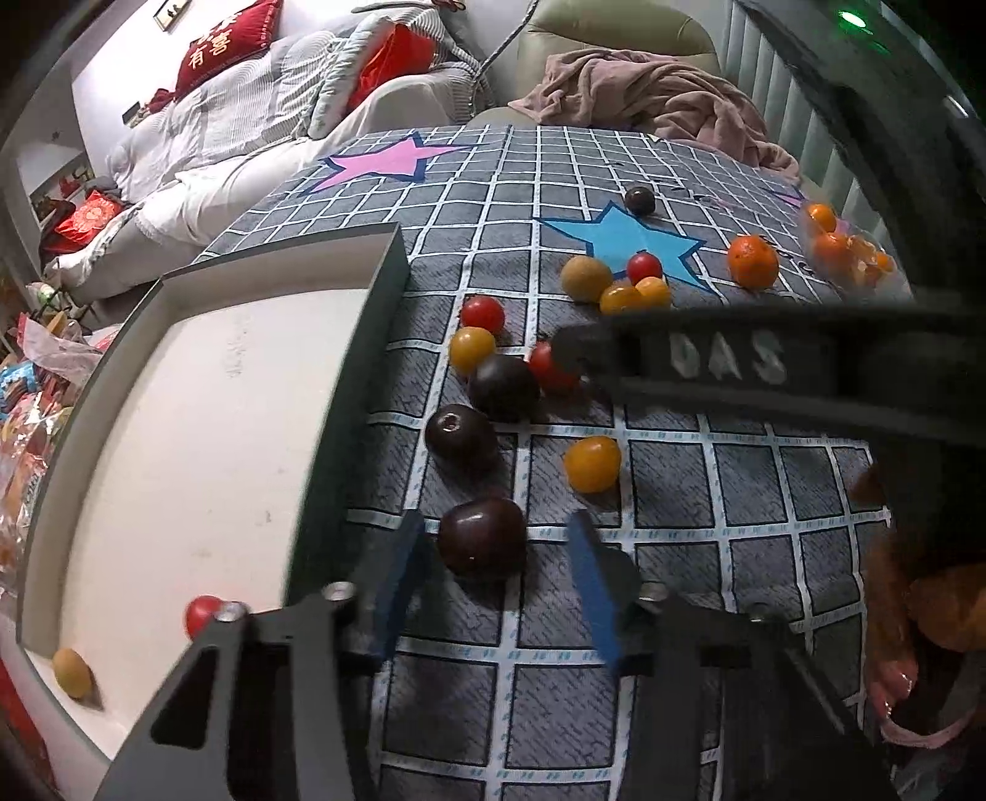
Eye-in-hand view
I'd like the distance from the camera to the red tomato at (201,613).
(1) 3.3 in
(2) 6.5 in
1

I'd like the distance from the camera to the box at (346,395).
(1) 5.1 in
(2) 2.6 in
1

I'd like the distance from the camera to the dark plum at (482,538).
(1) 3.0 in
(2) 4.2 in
2

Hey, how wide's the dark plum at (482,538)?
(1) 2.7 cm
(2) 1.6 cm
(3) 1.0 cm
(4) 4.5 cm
1

